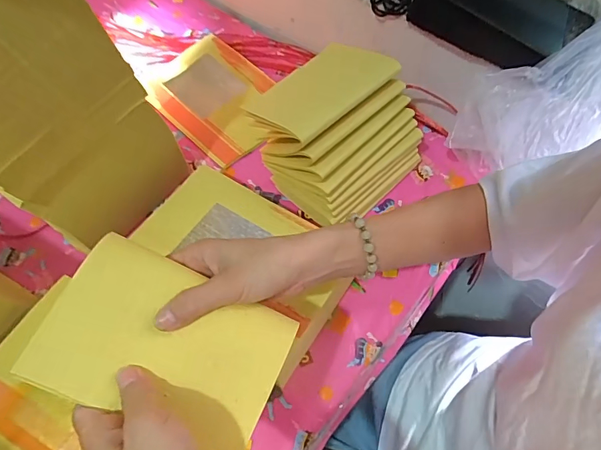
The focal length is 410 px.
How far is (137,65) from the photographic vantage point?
68.8 centimetres

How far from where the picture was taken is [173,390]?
28.7 centimetres

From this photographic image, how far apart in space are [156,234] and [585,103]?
0.482 m

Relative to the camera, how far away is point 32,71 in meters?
0.353

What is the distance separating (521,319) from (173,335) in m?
0.713

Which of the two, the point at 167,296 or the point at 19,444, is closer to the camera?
the point at 167,296

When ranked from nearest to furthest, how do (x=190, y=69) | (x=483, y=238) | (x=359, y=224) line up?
(x=359, y=224) < (x=483, y=238) < (x=190, y=69)

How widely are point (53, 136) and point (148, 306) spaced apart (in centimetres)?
20.5

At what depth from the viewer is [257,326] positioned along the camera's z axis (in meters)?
0.310

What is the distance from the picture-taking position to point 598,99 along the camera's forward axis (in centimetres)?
39.1

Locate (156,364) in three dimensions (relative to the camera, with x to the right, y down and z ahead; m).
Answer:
(-0.100, 0.098, 0.293)

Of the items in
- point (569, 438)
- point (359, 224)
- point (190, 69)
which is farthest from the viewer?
point (190, 69)

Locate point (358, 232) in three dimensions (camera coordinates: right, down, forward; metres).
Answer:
(0.050, 0.007, 0.339)

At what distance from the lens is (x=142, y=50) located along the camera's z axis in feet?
2.321

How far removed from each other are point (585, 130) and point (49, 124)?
1.737 ft

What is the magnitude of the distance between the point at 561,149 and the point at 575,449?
339 millimetres

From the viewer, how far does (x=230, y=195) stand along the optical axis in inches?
19.48

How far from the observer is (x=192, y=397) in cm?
28.6

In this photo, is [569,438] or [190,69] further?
[190,69]

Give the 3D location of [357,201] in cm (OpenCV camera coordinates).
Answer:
(6.9, -2.7, 48.0)

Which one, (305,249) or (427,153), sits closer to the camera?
(305,249)

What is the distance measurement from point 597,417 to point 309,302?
25.4 centimetres

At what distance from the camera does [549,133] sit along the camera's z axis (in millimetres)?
443
